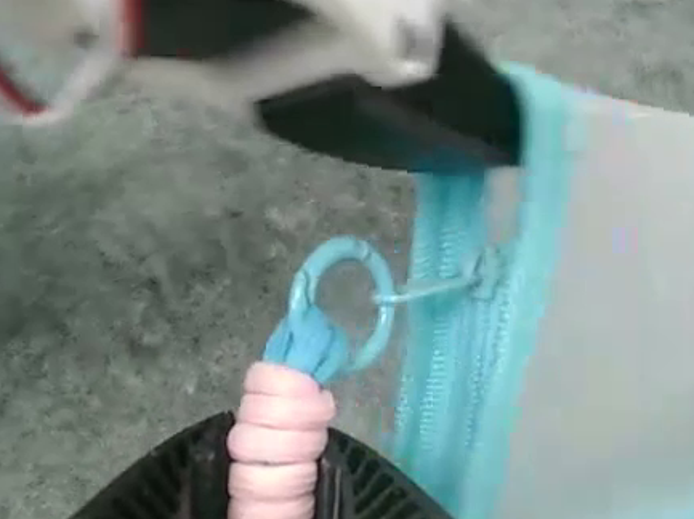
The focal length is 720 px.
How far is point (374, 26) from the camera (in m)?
0.09
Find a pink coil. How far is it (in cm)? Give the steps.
Position in the image: (278, 438)
Edge pixels: (230, 477), (312, 489)
Apparent span = sqrt((312 - 230)^2 + (489 - 477)^2) = 83 px
Real span: about 1.4 cm
Depth = focal length * real span / apparent span = 720 * 1.4 / 83 = 12.1 cm
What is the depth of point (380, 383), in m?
0.25
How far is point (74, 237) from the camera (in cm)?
23.3
